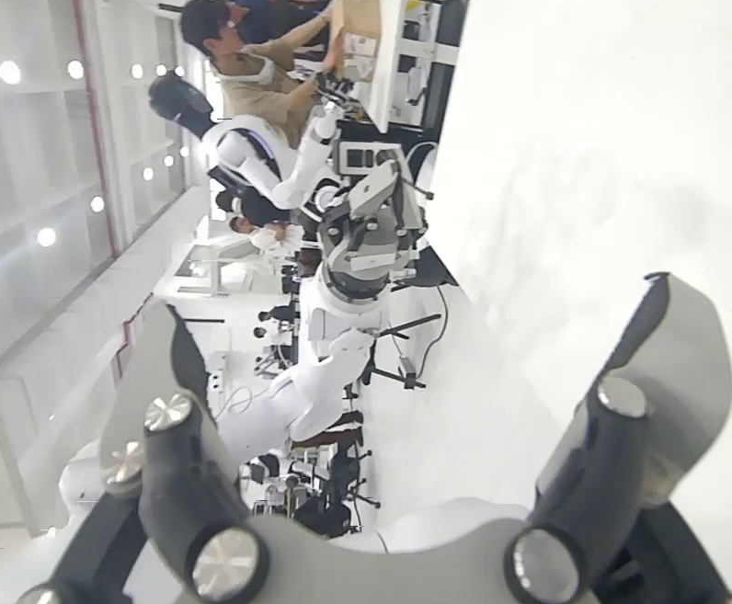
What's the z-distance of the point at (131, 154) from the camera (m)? around 5.674 m
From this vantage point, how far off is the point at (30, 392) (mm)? around 4564 mm
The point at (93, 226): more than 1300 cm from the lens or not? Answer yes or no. no
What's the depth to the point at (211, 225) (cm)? around 616.2 cm
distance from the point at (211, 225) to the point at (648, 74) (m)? around 6.427 m
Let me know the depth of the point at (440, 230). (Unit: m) around 0.625 m
